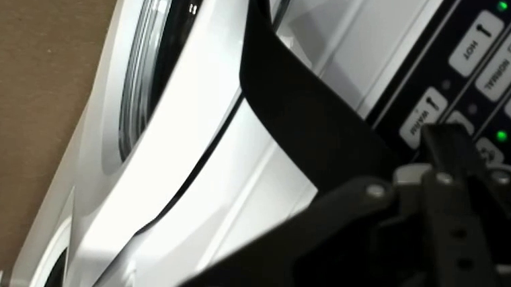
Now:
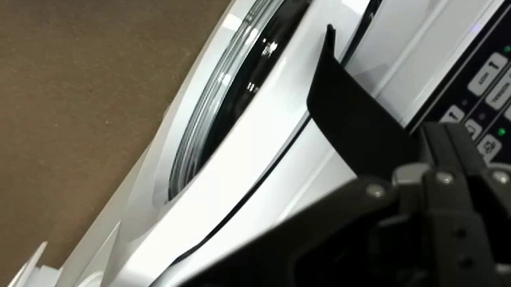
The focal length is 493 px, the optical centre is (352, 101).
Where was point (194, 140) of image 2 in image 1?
[140, 77]
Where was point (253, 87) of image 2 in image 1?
[194, 11]
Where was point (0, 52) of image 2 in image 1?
out of view
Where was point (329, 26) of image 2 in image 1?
out of view
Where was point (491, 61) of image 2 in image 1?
[479, 24]
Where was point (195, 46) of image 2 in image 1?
out of view
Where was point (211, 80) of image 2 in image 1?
[145, 7]
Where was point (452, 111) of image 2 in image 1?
[429, 96]
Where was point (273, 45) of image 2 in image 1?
out of view
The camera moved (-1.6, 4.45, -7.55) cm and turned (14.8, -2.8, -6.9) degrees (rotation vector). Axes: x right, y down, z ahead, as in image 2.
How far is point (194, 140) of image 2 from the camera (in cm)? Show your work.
Same point in image 1: (140, 77)
Lens distortion: small
With the camera's turn undone = (140, 77) rotated by (-14.8, 2.8, 6.9) degrees = (162, 181)
Shift in y = 181 - 140 = 41 px
Pixels from centre = 181 - 101 = 80 px
Depth = (focal length · move down - pixels from centre · move ahead) / shift = (493 · 4.45 - 80 · (-7.55)) / 41 = (2193.85 - (-604)) / 41 = 2797.85 / 41 = 68.2 cm
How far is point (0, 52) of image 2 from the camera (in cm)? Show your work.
Same point in image 1: out of view, so can't triangulate
Depth by eye ≈ 101.3 cm
